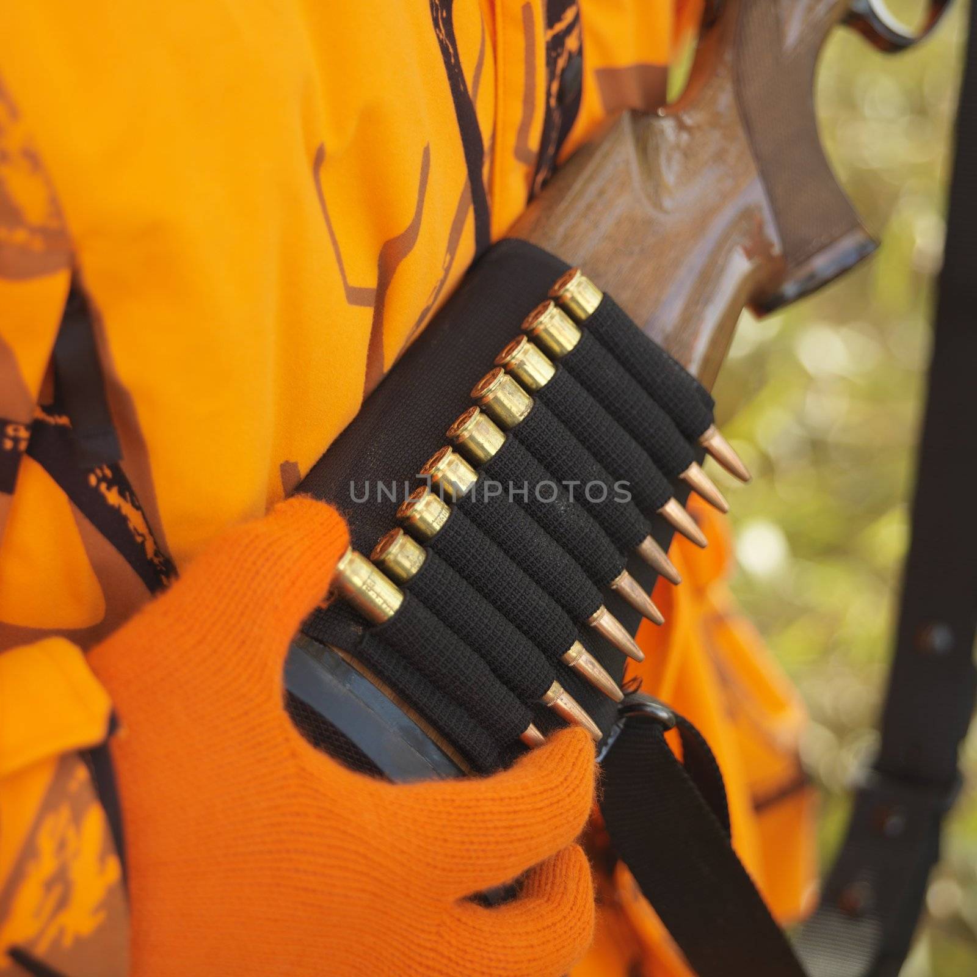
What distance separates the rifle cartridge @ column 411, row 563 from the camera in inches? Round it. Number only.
16
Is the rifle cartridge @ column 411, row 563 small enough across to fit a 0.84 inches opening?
yep
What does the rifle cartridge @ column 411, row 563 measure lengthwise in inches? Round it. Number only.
3
